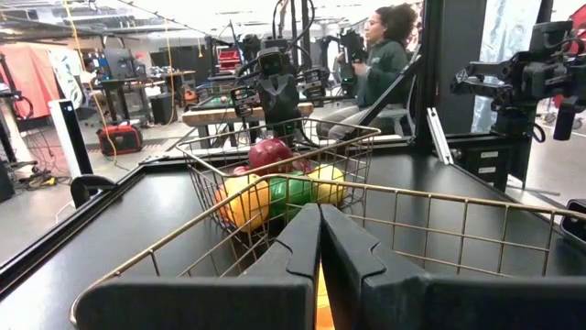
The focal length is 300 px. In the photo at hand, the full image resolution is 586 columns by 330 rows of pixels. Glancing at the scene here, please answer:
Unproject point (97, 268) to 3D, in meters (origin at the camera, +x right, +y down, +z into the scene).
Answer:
(-0.265, 0.135, 0.395)

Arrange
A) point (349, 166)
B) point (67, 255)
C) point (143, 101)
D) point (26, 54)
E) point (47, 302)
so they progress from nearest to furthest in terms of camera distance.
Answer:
point (47, 302)
point (67, 255)
point (349, 166)
point (26, 54)
point (143, 101)

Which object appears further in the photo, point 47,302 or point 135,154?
point 135,154

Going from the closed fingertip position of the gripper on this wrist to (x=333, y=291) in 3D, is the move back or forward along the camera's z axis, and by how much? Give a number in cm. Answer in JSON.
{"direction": "back", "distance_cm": 2.6}

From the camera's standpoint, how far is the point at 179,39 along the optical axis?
4.96 meters

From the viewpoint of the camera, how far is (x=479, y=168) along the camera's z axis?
2.585 feet

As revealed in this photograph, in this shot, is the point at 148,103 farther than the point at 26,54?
Yes

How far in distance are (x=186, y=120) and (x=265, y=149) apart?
142.6cm

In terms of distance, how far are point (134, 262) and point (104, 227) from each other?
0.36 meters

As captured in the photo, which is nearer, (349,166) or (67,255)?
(67,255)

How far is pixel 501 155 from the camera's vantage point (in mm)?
779

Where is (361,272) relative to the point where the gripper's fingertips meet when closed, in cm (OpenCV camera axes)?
(0.4, 0.3, -4.8)

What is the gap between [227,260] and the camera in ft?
1.29

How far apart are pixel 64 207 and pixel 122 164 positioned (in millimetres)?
1113

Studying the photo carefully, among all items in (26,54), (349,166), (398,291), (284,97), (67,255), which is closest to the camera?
(398,291)

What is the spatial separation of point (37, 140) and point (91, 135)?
625 millimetres

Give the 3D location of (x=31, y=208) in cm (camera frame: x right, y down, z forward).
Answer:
(-243.6, 37.7, 271.4)

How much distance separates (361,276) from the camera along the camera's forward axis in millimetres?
60

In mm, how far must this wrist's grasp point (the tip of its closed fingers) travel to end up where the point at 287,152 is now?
379

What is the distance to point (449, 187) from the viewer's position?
0.55 metres

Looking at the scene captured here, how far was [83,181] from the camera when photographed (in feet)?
2.02

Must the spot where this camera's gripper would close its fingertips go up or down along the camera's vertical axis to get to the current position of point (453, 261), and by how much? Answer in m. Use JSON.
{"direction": "down", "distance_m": 0.097}

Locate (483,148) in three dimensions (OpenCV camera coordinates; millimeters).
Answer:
(497, -52, 774)

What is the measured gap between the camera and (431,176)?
60.6 centimetres

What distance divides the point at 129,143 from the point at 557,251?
15.578ft

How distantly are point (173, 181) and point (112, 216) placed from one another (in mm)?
161

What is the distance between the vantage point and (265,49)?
1.931 feet
